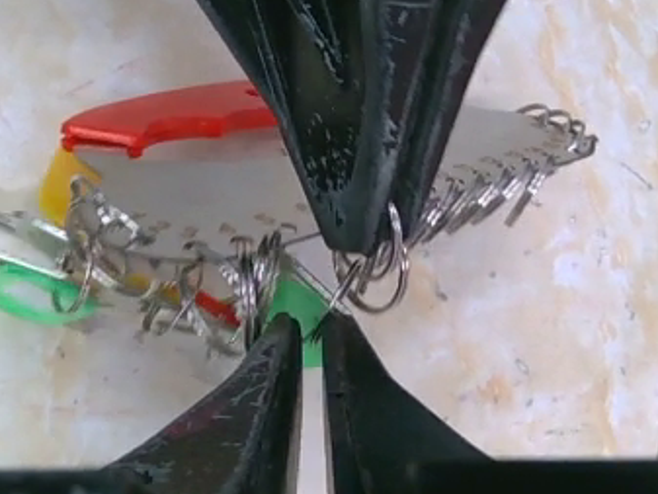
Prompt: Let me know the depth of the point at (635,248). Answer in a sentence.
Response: The point at (635,248) sits about 30.2 centimetres away.

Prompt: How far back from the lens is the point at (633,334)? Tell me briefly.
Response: Looks like 29.8 centimetres.

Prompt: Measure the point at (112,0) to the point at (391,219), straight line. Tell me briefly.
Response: 13.2 centimetres or so.

